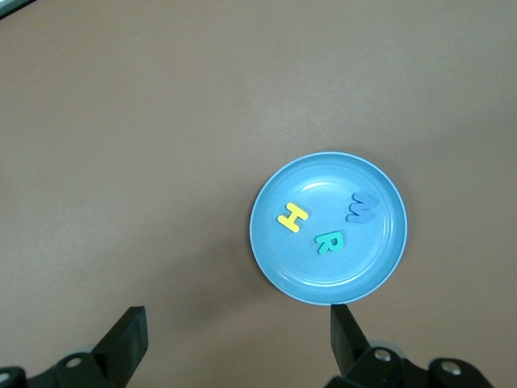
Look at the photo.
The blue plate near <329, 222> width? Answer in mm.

I'd say 197 mm.

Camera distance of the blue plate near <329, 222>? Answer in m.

Around 0.414 m.

